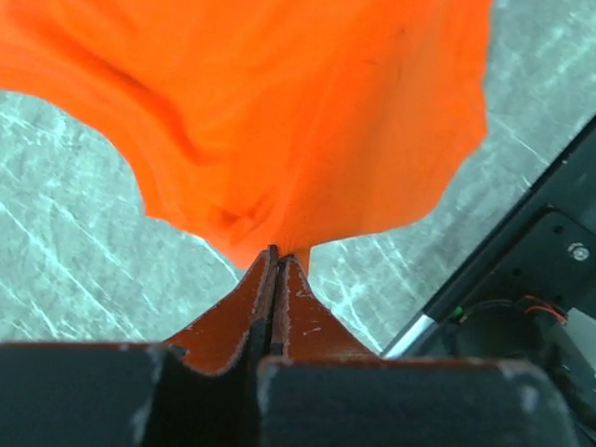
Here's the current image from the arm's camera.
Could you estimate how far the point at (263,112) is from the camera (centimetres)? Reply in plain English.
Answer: Around 30.6 cm.
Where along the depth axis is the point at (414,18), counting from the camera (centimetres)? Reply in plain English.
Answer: 26.2 cm or so.
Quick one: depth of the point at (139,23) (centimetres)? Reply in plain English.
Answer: 28.4 cm from the camera.
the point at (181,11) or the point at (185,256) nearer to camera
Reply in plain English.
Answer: The point at (181,11) sits closer.
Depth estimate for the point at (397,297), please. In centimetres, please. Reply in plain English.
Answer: About 36.9 cm from the camera.
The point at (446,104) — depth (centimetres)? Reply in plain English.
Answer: The camera is 29.1 cm from the point at (446,104).
